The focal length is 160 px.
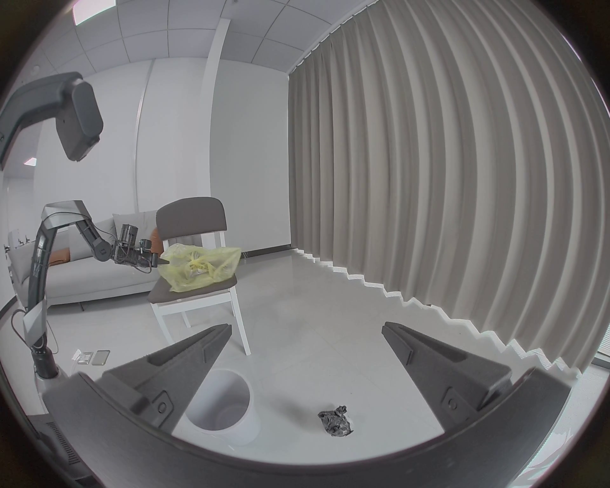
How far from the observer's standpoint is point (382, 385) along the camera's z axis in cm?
53.8

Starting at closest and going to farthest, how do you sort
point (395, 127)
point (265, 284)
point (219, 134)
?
point (395, 127) → point (265, 284) → point (219, 134)

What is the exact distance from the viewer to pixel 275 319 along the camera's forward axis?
1.036 metres

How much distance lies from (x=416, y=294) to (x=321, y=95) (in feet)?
7.227

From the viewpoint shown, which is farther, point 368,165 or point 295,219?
point 295,219

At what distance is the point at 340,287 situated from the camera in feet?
4.680

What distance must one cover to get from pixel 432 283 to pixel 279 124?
2651mm

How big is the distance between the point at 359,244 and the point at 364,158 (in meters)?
0.764

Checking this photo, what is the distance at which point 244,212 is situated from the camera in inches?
83.36

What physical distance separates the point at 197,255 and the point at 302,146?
1.897 m

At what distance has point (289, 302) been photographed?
1223 millimetres

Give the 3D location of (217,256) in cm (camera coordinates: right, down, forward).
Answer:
(-36.2, 5.2, 63.7)

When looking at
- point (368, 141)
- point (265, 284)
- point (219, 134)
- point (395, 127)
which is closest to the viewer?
point (395, 127)

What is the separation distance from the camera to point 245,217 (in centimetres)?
213.8

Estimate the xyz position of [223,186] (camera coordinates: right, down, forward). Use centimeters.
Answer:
(-103.9, -73.0, 192.3)

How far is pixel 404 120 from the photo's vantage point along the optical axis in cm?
89.3

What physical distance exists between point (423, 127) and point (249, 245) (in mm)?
2256

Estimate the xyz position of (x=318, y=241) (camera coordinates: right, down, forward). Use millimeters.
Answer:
(171, -33, 2024)

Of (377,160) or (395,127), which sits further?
(377,160)

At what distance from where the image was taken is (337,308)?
113.5cm

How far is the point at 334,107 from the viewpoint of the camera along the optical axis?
137.8 cm

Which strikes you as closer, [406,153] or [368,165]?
[406,153]

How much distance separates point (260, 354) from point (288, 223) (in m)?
1.951
